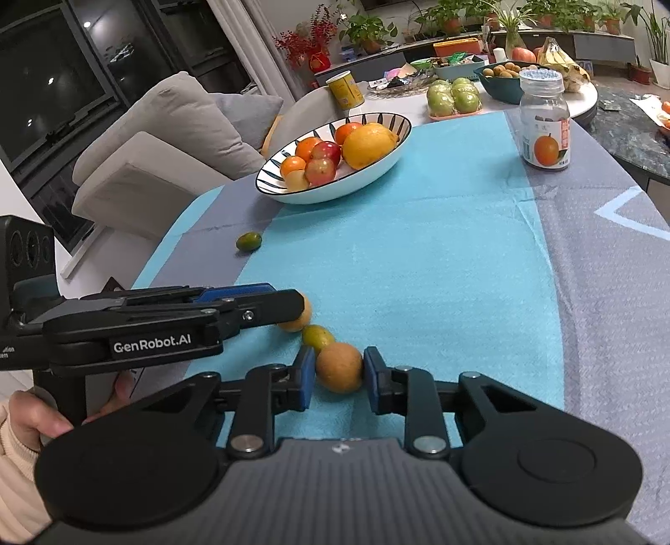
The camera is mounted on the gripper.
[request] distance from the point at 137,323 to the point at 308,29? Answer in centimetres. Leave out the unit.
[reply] 259.1
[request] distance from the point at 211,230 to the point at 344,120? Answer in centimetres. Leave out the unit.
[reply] 22.6
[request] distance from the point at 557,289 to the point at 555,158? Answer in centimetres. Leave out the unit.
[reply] 13.6
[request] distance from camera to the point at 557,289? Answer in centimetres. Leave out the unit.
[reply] 15.0
